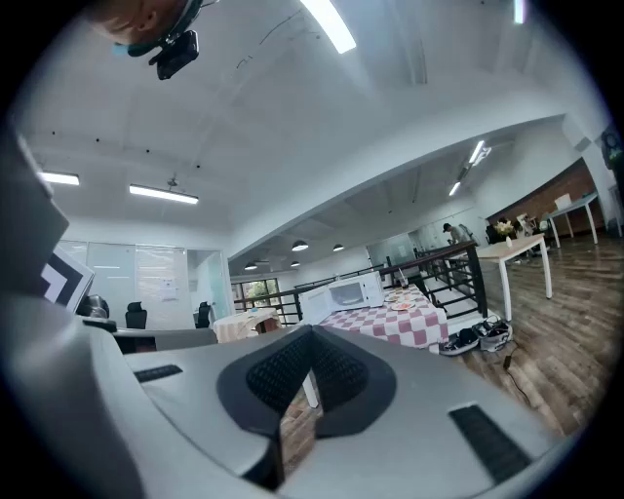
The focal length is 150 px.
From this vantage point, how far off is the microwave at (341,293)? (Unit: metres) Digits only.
1.231

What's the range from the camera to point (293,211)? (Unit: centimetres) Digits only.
242.8

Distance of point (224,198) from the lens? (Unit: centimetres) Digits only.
311.6

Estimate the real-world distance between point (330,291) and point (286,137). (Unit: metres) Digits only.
2.481

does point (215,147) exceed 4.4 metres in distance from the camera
No.

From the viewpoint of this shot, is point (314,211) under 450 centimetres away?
Yes.

